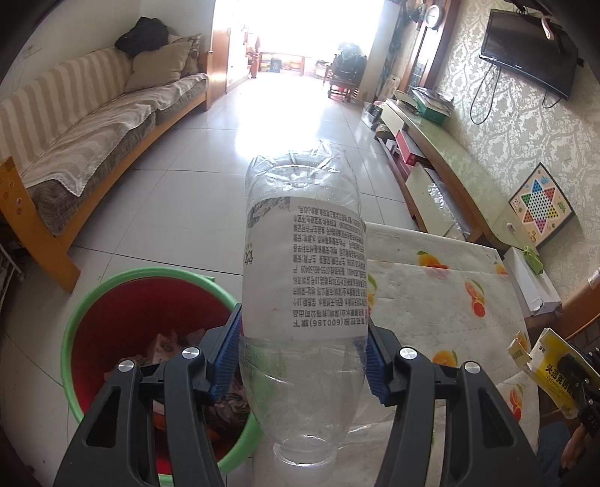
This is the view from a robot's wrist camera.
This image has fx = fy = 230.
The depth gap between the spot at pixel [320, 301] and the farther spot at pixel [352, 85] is 227.1 centimetres.
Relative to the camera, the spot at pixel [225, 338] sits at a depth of 9.0 centimetres.
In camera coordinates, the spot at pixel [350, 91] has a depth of 244.5 centimetres.
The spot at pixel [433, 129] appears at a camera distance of 116.3 centimetres.
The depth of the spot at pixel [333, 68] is 224.2 centimetres.
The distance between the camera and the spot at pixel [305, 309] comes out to 8.5 centimetres.
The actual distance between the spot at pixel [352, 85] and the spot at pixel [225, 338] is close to 323.4 centimetres.
